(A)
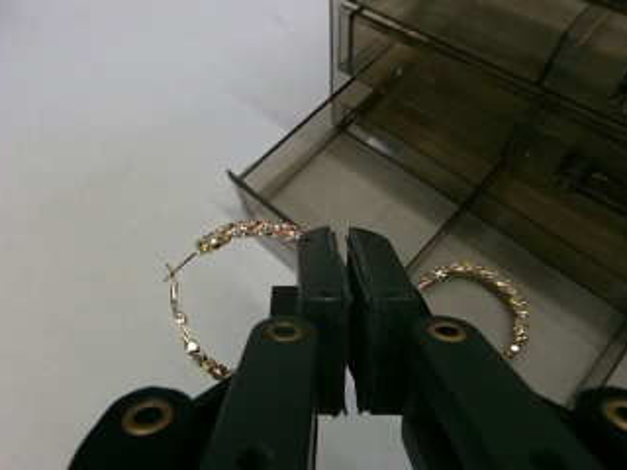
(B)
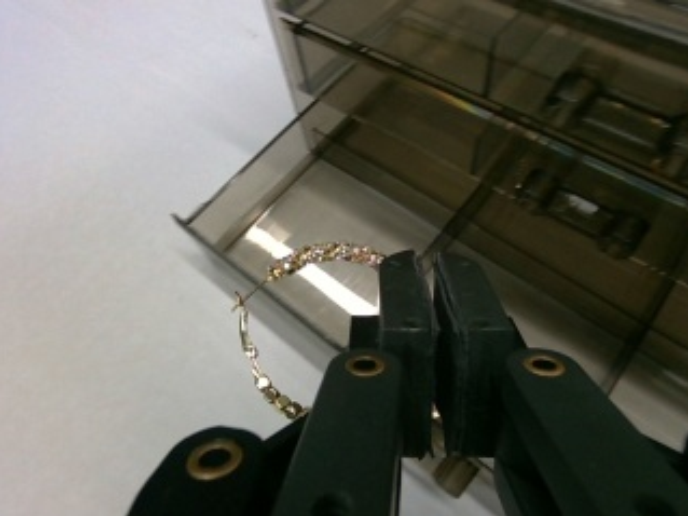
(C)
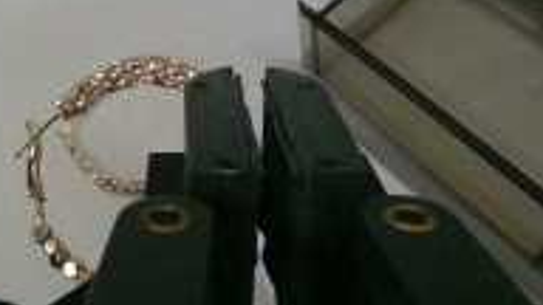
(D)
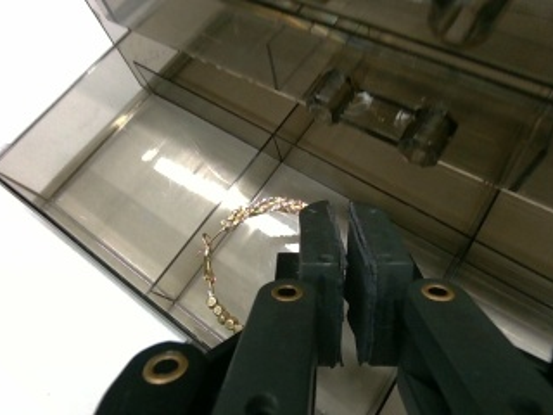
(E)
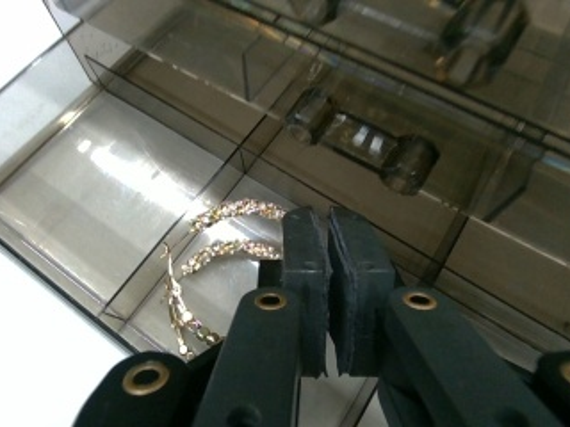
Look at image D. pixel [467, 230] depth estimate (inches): 4.8
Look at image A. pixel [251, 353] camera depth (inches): 2.5
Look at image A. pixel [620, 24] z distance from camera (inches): 4.2
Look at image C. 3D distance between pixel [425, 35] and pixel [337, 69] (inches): 1.4
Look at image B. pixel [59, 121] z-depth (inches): 10.0
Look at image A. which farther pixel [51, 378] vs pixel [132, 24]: pixel [132, 24]
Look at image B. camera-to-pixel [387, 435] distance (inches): 2.2
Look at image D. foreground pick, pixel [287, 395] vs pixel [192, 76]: pixel [287, 395]
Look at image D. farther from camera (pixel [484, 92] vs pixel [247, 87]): pixel [247, 87]
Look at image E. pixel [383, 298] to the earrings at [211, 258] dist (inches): 2.8
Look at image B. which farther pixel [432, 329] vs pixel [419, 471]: pixel [419, 471]
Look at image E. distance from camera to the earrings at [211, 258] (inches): 5.2
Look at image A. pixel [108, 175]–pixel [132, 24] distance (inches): 4.9
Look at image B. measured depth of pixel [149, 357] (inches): 7.1
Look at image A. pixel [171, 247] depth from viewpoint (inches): 7.6
